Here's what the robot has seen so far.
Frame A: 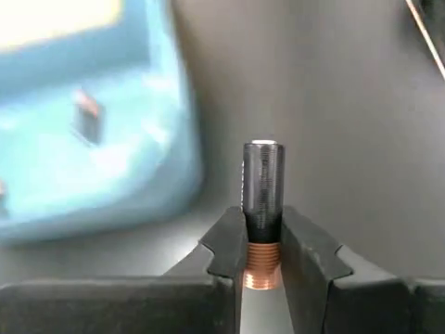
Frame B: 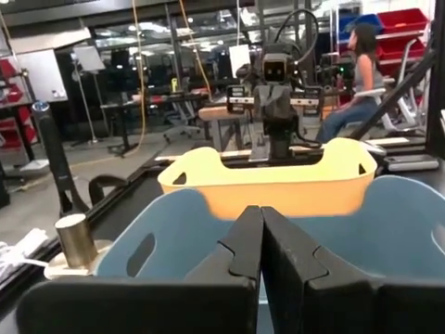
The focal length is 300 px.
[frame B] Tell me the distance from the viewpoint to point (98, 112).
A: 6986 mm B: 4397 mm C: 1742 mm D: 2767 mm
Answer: B
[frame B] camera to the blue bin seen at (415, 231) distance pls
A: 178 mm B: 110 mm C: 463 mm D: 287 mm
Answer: D
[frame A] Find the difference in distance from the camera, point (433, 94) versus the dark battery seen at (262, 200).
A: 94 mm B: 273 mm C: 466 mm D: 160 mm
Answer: D
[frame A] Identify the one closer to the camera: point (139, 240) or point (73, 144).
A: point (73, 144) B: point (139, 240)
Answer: B
